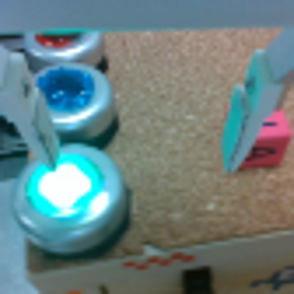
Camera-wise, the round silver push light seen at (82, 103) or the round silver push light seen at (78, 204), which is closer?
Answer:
round silver push light seen at (78, 204)
